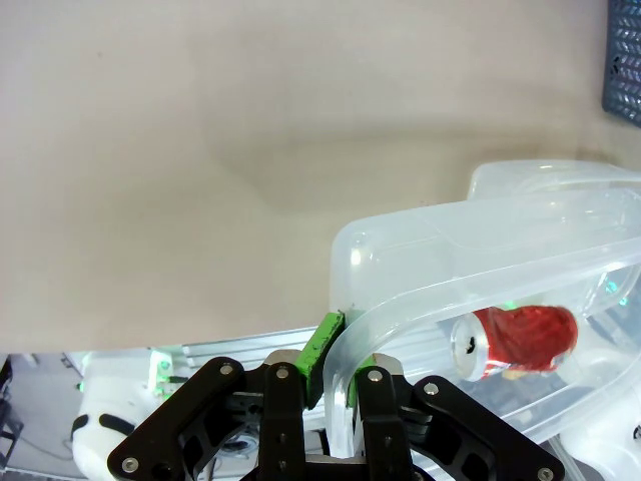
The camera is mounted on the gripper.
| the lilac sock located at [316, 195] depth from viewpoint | No lilac sock in this image. |
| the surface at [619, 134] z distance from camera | 38.3 cm. |
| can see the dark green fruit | N. |
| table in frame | Y. |
